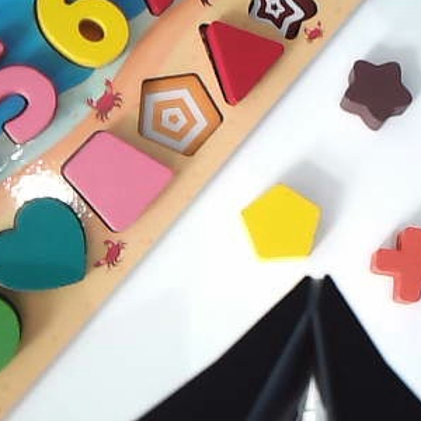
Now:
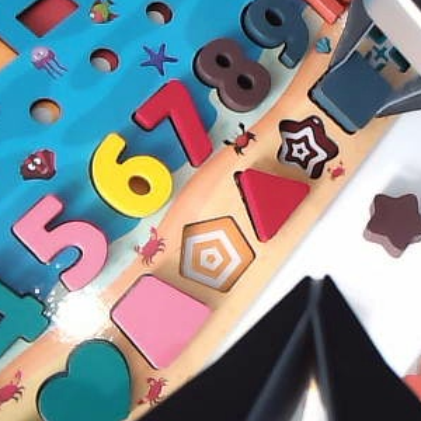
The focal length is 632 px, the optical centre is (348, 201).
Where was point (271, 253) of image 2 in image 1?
[240, 117]
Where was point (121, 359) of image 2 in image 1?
[75, 220]
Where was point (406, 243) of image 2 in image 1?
[386, 115]
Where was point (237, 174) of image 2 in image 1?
[203, 27]
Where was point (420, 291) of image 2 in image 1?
[398, 165]
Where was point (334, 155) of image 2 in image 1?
[312, 14]
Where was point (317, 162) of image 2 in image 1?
[293, 21]
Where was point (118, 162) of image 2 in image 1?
[66, 2]
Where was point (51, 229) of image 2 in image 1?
out of view
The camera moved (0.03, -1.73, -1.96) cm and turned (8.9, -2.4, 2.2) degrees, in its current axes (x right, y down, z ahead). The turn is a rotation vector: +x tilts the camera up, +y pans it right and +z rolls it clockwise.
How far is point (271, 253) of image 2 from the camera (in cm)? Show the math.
Match in image 1: (240, 117)
Lens distortion: small
Without the rotation = (240, 117) rotated by (-8.9, 2.4, -2.2) degrees = (267, 220)
Shift in y = 220 − 253 = -33 px
Pixels from centre = 220 − 201 = 19 px
Depth = (focal length × move down − pixels from centre × move ahead) / shift = (632 × (-1.73) − 19 × (-1.96)) / (-33) = (-1093.36 − (-37.24)) / (-33) = -1056.12 / (-33) = 32.0 cm
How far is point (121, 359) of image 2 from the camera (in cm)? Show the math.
Match in image 1: (75, 220)
Lens distortion: small
Without the rotation = (75, 220) rotated by (-8.9, 2.4, -2.2) degrees = (104, 328)
Shift in y = 328 − 359 = -31 px
Pixels from centre = 328 − 201 = 127 px
Depth = (focal length × move down − pixels from centre × move ahead) / shift = (632 × (-1.73) − 127 × (-1.96)) / (-31) = (-1093.36 − (-248.92)) / (-31) = -844.44 / (-31) = 27.2 cm
